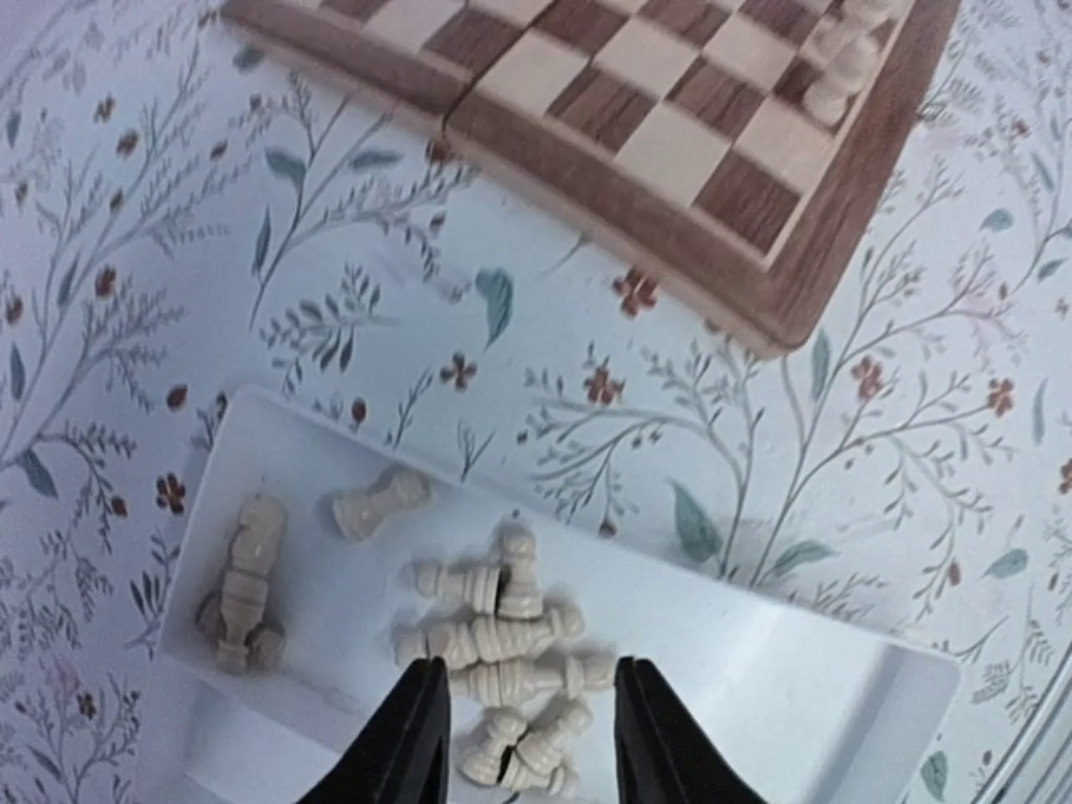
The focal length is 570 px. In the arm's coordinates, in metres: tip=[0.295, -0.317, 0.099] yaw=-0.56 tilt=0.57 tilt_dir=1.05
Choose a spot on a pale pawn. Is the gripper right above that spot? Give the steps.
Pale pawn: at (474, 585)
Spot straight below the gripper: (540, 586)
Gap right in the picture ≈ -0.021 m
Gap up in the picture ≈ 0.000 m
Picture right, in the arm's axes = (cos(yaw), sin(yaw)) = (cos(-0.56), sin(-0.56)) = (0.847, -0.531)
Picture up, in the arm's axes = (-sin(yaw), cos(yaw)) = (0.531, 0.847)
Move = gap right × picture right + gap up × picture up = -0.021 × (0.847, -0.531) + 0.000 × (0.531, 0.847) = (-0.018, 0.011) m
Goal = tip + move = (0.295, -0.317) + (-0.018, 0.011) = (0.277, -0.306) m
Length of the move = √((-0.018)² + 0.011²) = 0.021 m
Lined up (within 0.02 m)? 0.021 ≥ 0.02, so no
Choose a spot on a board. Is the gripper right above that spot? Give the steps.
Board: at (649, 118)
Spot straight below the gripper: (540, 586)
Gap right in the picture ≈ 0.038 m
Gap up in the picture ≈ 0.156 m
Picture right, in the arm's axes = (cos(yaw), sin(yaw)) = (cos(-0.56), sin(-0.56)) = (0.847, -0.531)
Picture up, in the arm's axes = (-sin(yaw), cos(yaw)) = (0.531, 0.847)
Move = gap right × picture right + gap up × picture up = 0.038 × (0.847, -0.531) + 0.156 × (0.531, 0.847) = (0.115, 0.112) m
Goal = tip + move = (0.295, -0.317) + (0.115, 0.112) = (0.410, -0.205) m
Length of the move = √(0.115² + 0.112²) = 0.161 m
Lined up (within 0.02 m)? 0.161 ≥ 0.02, so no
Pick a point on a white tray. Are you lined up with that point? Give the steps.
White tray: at (824, 711)
Spot straight below the gripper: (540, 586)
Gap right in the picture ≈ 0.109 m
Gap up in the picture ≈ -0.059 m
Picture right, in the arm's axes = (cos(yaw), sin(yaw)) = (cos(-0.56), sin(-0.56)) = (0.847, -0.531)
Picture up, in the arm's axes = (-sin(yaw), cos(yaw)) = (0.531, 0.847)
Move = gap right × picture right + gap up × picture up = 0.109 × (0.847, -0.531) + (-0.059) × (0.531, 0.847) = (0.061, -0.108) m
Goal = tip + move = (0.295, -0.317) + (0.061, -0.108) = (0.356, -0.425) m
Length of the move = √(0.061² + (-0.108)²) = 0.124 m
Lined up (within 0.02 m)? 0.124 ≥ 0.02, so no
